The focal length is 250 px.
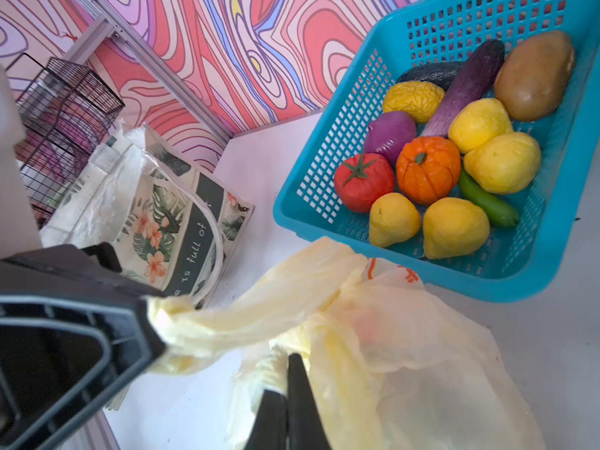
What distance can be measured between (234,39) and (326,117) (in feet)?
1.14

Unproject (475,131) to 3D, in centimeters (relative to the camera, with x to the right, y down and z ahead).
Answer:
(19.2, -9.6, 28.6)

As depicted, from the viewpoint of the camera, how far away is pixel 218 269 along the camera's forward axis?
389 mm

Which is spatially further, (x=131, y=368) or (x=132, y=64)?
(x=132, y=64)

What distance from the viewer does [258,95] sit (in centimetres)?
64.5

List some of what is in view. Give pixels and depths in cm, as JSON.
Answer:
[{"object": "cream canvas tote", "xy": [160, 218], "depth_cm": 36.3}, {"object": "mixed food", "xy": [449, 156], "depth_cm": 28.3}]

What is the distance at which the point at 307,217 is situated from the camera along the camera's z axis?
0.35 metres

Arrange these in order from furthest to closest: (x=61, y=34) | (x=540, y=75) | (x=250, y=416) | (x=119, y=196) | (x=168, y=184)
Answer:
(x=61, y=34), (x=119, y=196), (x=168, y=184), (x=540, y=75), (x=250, y=416)

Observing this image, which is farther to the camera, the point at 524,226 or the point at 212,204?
the point at 212,204

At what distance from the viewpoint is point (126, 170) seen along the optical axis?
0.45 m

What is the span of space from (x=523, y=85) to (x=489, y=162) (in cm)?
9.5

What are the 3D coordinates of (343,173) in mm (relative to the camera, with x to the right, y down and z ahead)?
(57, -65, 344)

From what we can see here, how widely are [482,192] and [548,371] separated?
0.16 meters

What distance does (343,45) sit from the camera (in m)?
0.47

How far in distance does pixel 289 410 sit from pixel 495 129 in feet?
1.10

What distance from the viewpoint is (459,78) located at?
0.33m

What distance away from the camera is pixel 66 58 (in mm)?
512

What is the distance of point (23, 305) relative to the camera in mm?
71
